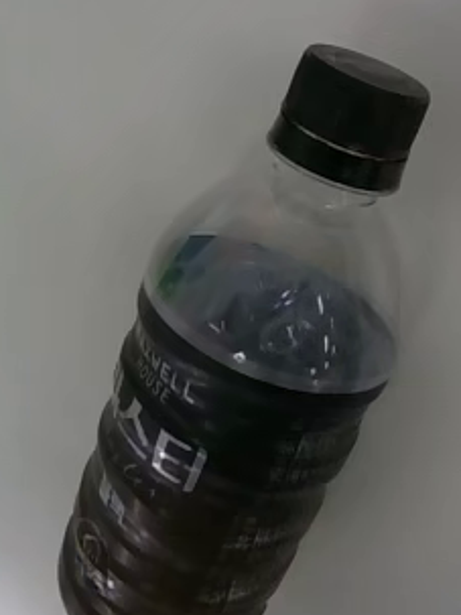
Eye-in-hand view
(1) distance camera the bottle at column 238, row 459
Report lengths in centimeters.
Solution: 19 centimeters
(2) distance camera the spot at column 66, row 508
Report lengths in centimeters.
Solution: 33 centimeters
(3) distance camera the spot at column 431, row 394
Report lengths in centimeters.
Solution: 23 centimeters
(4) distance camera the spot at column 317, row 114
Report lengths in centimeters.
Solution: 17 centimeters
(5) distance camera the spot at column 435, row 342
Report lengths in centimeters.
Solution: 23 centimeters
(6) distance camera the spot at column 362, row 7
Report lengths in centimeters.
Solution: 21 centimeters
